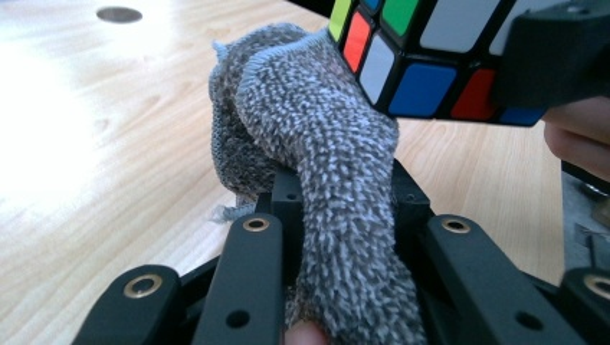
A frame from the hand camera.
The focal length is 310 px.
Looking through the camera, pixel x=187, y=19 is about 0.402 metres away.
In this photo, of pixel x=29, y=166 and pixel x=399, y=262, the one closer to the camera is pixel x=399, y=262.
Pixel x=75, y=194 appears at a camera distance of 0.195 metres.
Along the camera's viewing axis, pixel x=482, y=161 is 0.306 metres out.
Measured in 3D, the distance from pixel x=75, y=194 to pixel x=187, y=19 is 0.297 metres.
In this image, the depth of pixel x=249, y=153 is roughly 0.131 metres.
